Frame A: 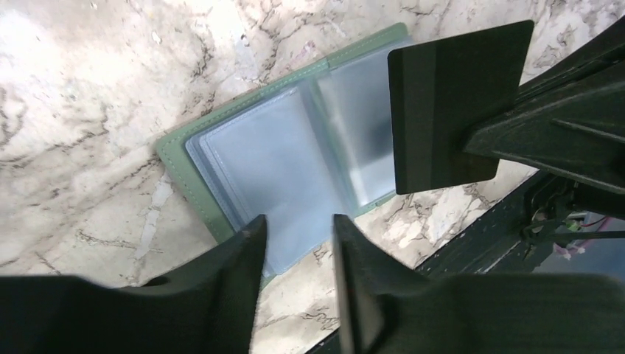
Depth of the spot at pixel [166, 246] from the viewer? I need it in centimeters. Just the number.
16.4
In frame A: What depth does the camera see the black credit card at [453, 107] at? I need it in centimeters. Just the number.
14.1
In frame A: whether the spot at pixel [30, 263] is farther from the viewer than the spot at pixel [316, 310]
no
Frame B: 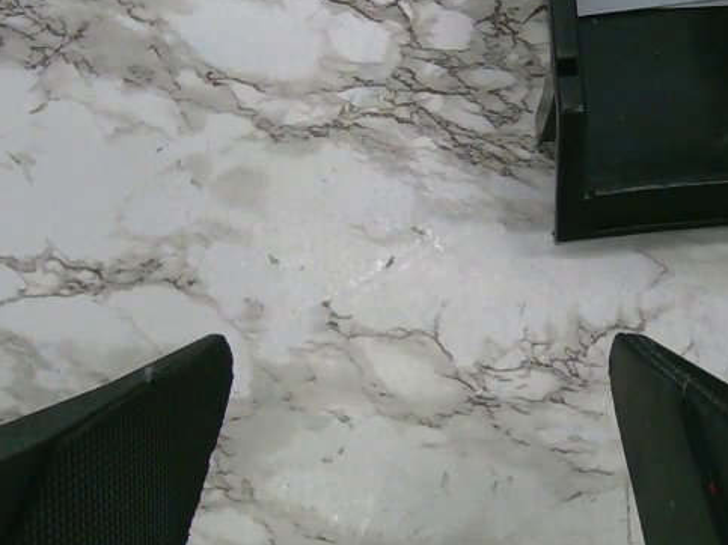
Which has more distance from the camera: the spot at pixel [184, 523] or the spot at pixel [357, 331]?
spot at pixel [357, 331]
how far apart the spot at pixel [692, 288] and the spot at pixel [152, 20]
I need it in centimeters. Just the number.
29.4
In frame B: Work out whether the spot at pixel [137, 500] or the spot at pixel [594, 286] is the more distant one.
spot at pixel [594, 286]
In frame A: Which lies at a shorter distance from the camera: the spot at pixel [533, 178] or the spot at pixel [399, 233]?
spot at pixel [399, 233]
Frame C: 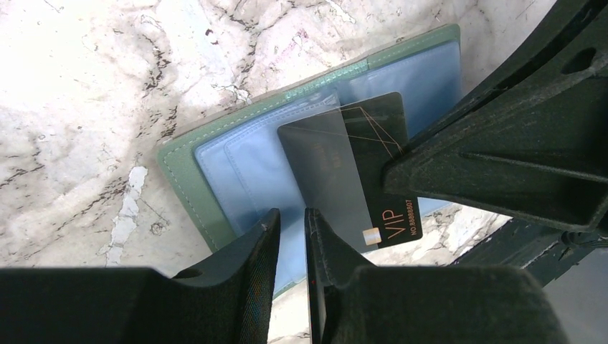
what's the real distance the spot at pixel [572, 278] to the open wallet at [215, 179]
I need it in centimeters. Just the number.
41.4
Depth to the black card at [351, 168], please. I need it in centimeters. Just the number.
14.5
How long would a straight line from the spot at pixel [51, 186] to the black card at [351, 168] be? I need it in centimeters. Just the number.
11.9
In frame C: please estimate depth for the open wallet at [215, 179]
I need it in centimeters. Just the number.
13.1
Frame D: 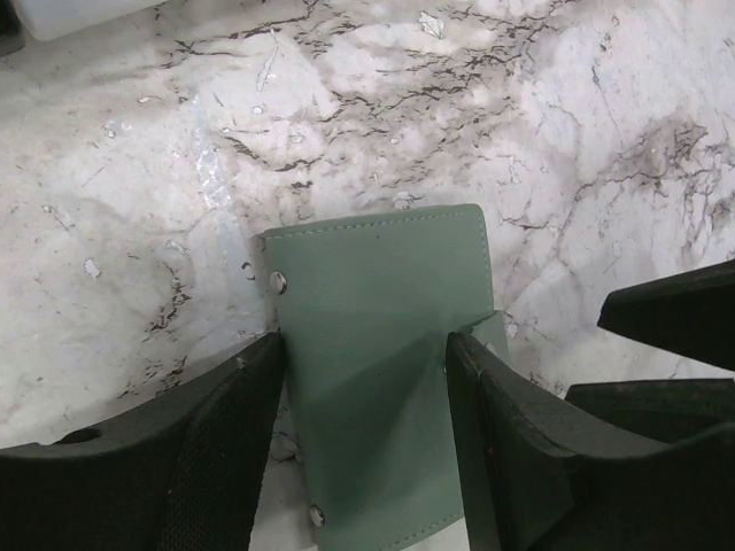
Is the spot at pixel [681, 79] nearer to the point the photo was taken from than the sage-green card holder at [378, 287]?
no
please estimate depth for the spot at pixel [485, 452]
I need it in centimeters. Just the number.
9.3
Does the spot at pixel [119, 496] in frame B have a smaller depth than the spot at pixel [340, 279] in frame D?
yes
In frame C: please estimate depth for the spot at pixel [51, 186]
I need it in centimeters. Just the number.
11.4
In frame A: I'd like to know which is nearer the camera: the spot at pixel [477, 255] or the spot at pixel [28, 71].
spot at pixel [28, 71]
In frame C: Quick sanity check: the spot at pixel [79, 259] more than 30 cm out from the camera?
no
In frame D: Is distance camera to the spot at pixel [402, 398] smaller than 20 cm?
yes
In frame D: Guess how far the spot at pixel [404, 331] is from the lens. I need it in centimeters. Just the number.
15.8
